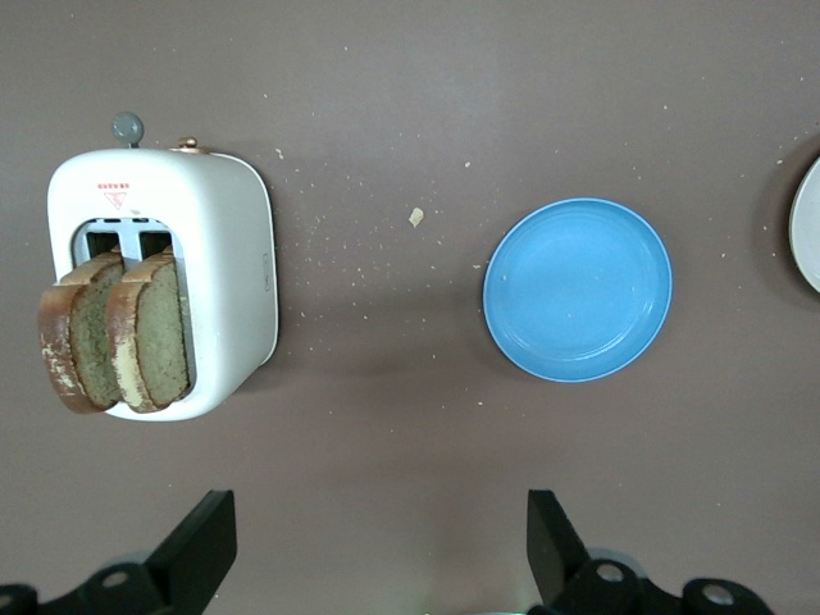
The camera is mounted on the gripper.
Query: What is the slice at (72, 306)'s position relative to the fingertips, in the tool frame?
Result: 21.8 cm to the left; 5.2 cm up; 16.9 cm forward.
Query: What is the blue plate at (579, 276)'s position relative to the fingertips, in the tool frame?
Result: 18.9 cm to the right; 6.9 cm up; 38.0 cm forward.
Query: What is the toaster's position relative to the fingertips, in the tool frame?
Result: 16.2 cm to the left; 12.9 cm up; 22.0 cm forward.
